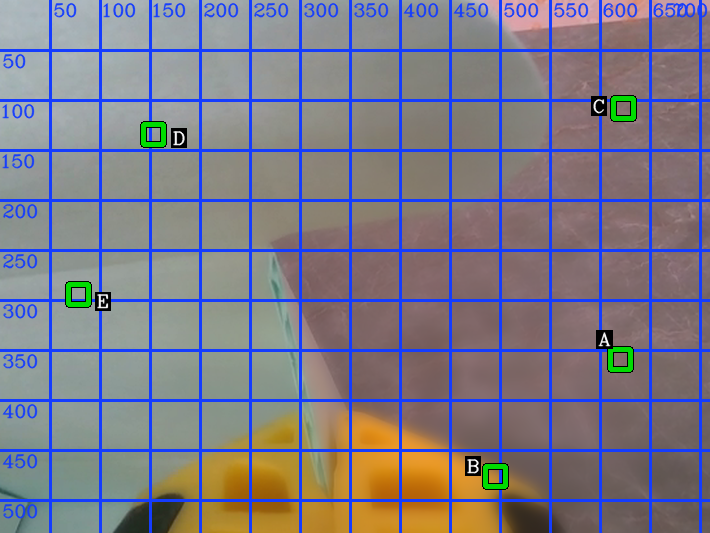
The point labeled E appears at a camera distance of 7.7 centimeters.
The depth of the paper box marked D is 5.3 centimeters.
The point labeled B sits 7.0 centimeters from the camera.
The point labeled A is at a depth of 21.8 centimeters.
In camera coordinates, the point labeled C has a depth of 32.6 centimeters.
